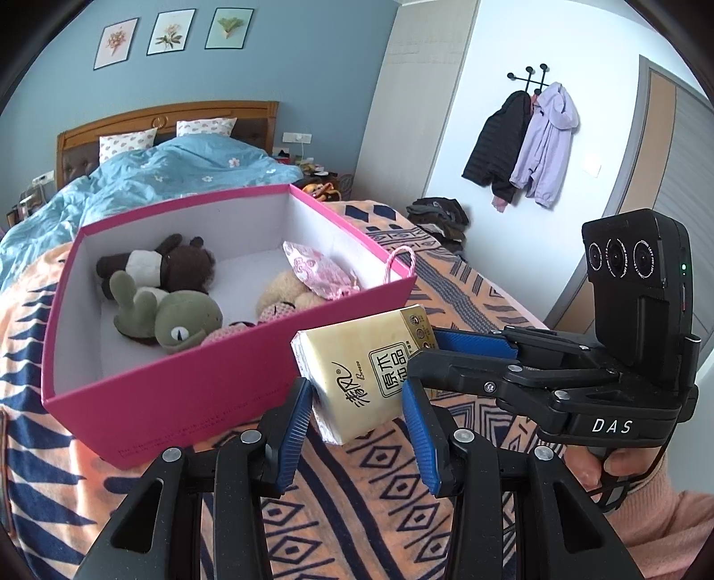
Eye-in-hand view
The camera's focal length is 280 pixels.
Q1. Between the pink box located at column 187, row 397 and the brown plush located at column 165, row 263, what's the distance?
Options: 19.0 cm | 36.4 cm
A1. 19.0 cm

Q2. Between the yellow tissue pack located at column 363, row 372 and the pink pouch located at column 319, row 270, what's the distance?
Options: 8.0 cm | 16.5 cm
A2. 16.5 cm

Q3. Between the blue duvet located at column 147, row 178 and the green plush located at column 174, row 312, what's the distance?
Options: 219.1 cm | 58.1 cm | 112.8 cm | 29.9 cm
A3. 112.8 cm

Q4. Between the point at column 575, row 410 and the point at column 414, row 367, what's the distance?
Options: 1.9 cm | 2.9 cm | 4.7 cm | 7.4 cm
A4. 7.4 cm

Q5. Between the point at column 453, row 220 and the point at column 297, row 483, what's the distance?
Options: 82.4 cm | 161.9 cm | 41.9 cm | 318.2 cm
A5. 161.9 cm

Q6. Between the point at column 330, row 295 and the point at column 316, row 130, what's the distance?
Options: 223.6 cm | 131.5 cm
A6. 223.6 cm

